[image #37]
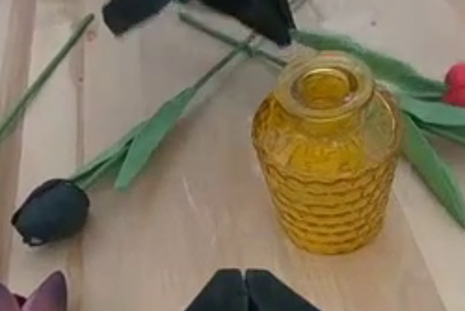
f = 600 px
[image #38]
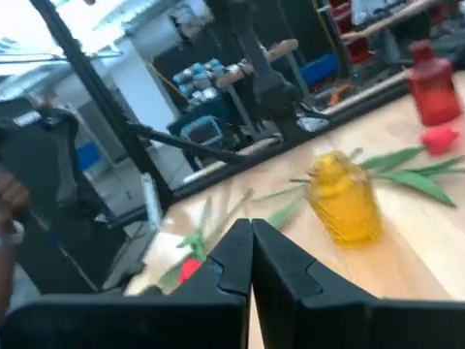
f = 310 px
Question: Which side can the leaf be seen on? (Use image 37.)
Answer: left

